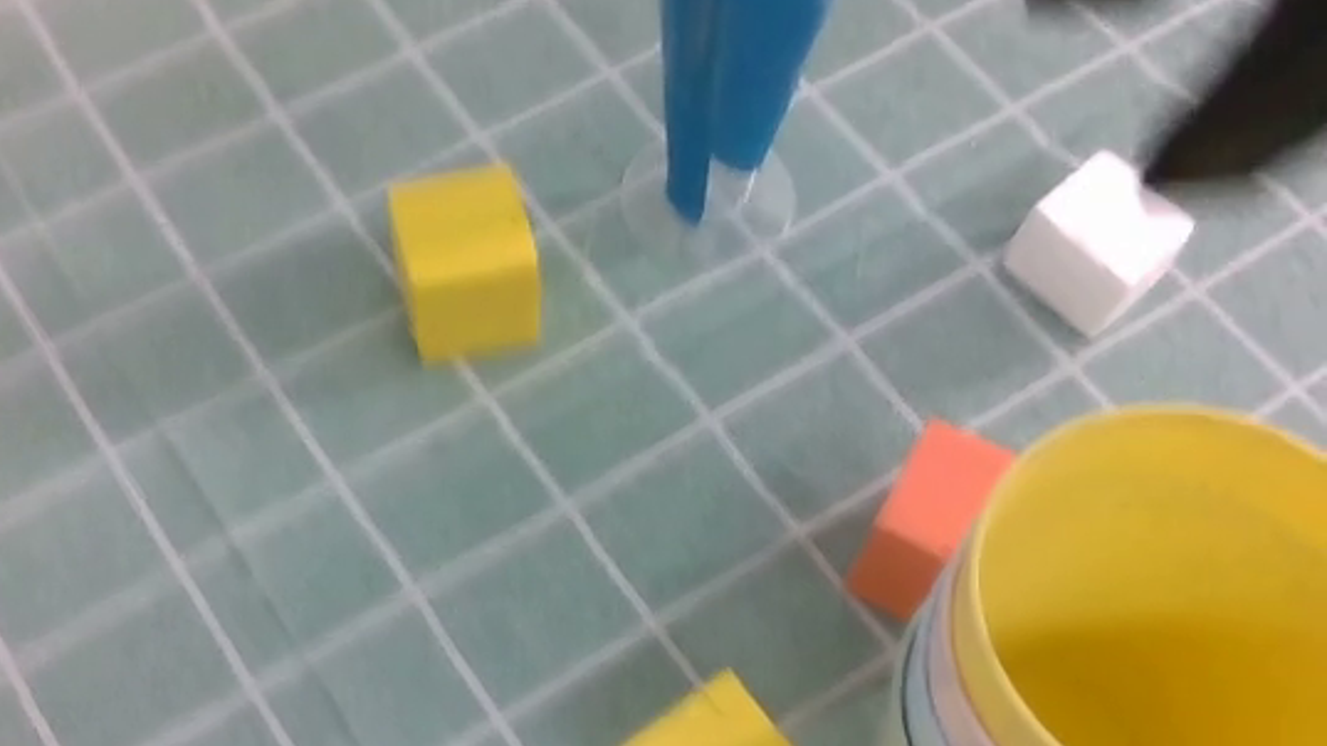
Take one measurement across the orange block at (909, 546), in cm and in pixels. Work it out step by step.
Actual size ≈ 5.4 cm
Edge pixels: (875, 607), (973, 435)
Apparent size = √((973 − 875)² + (607 − 435)²) = 198 px
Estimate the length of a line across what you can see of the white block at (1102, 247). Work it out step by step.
Actual size ≈ 4.0 cm
Edge pixels: (1045, 198), (1148, 287)
Apparent size = √((1148 − 1045)² + (287 − 198)²) = 136 px
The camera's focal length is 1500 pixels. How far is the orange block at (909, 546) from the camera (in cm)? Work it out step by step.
Depth = focal length × actual size / apparent size = 1500 × 5.4 / 198 = 40.9 cm
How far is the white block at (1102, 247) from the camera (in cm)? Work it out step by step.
Depth = focal length × actual size / apparent size = 1500 × 4.0 / 136 = 44.1 cm
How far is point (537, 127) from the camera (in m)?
0.51
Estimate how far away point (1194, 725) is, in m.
0.32
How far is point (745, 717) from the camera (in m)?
0.35
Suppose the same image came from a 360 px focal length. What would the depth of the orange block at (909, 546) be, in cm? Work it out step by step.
Depth = focal length × actual size / apparent size = 360 × 5.4 / 198 = 9.8 cm
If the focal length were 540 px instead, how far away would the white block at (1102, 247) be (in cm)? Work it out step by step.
Depth = focal length × actual size / apparent size = 540 × 4.0 / 136 = 15.9 cm
